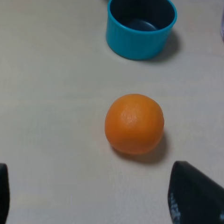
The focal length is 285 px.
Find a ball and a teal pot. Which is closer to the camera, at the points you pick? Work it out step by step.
Ball: at (133, 123), depth ≈ 34.4 cm
Teal pot: at (141, 26), depth ≈ 50.3 cm
Depths: 34.4 < 50.3
Answer: ball
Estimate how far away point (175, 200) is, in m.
0.107
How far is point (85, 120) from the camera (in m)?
0.419
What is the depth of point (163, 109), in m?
0.433
